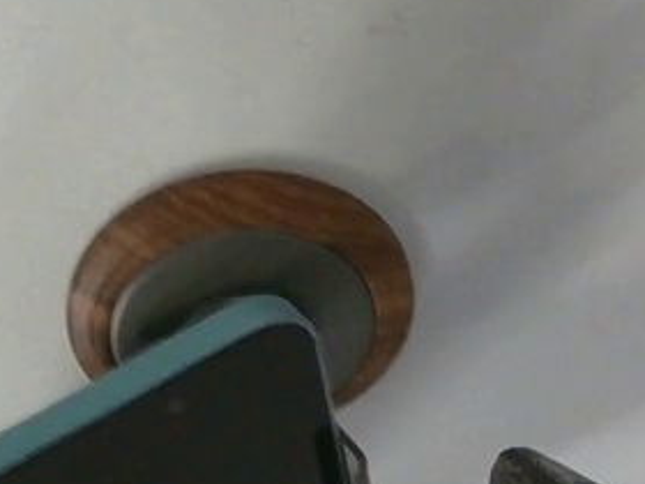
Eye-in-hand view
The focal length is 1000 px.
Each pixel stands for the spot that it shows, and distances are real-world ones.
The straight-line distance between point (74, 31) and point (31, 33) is 1.0cm.
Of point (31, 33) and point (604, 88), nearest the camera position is point (31, 33).
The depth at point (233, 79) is 23.0cm.
